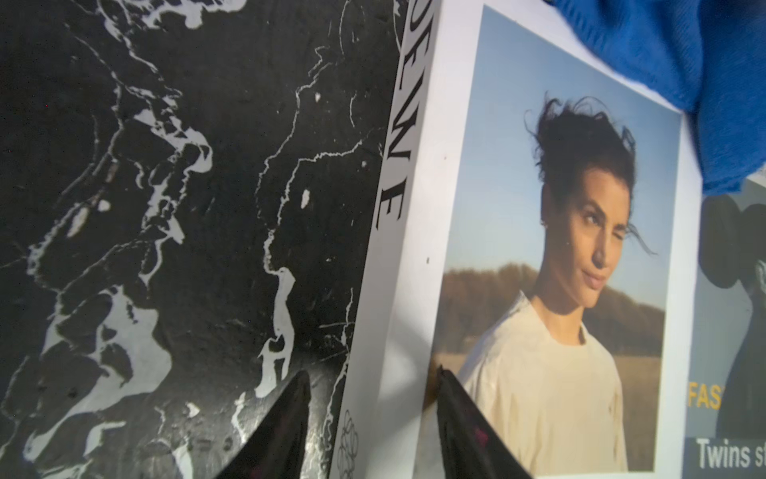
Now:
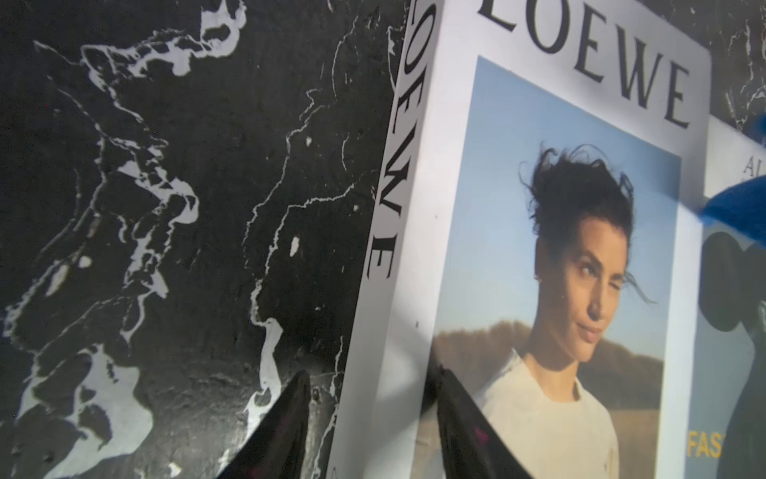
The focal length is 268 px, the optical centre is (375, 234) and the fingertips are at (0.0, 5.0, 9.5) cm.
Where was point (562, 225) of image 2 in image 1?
[567, 174]
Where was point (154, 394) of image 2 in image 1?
[172, 336]
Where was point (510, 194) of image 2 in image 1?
[516, 140]
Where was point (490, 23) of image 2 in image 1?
out of view
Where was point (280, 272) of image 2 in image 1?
[291, 223]
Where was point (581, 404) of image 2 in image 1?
[586, 347]
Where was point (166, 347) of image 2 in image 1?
[183, 292]
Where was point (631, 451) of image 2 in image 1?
[634, 396]
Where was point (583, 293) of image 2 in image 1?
[588, 242]
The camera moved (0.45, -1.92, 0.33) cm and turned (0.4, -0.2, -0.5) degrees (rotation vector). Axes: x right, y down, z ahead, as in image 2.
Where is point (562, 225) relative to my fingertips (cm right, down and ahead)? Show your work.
In image 1: (567, 174)
Lens distortion: small, but non-square pixels can throw off triangulation
Depth by eye ≈ 10.8 cm
Right of the camera = (x - centre x) × depth / focal length = (562 - 375) × 10.8 / 268 = 7.5 cm
Down from the camera = (y - centre y) × depth / focal length = (225 - 234) × 10.8 / 268 = -0.4 cm
From the fingertips = (right, down, depth) - fingertips = (7.5, -0.4, 10.8) - (0.0, 5.0, 9.5) = (7.5, -5.4, 1.3) cm
Is that point where the fingertips would close? no
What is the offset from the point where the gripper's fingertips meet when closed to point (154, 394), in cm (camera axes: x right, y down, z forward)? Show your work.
In image 1: (172, 336)
Lens distortion: small
Without the rotation = (172, 336) rotated by (-0.4, 0.2, 0.5) degrees = (172, 336)
Parallax in y = 336 - 394 = -58 px
Pixels from centre = 336 - 234 = 102 px
Depth = (focal length × move down - pixels from centre × move ahead) / parallax = (268 × (-1.92) - 102 × 0.33) / (-58) = (-514.56 - 33.66) / (-58) = -548.22 / (-58) = 9.5 cm
Right of the camera ≈ -7.8 cm
Down from the camera ≈ 5.3 cm
From the fingertips = (right, down, depth) - fingertips = (-7.8, 5.3, 9.5) - (0.0, 5.0, 9.5) = (-7.8, 0.3, 0.0) cm
Is that point where the fingertips would close? no
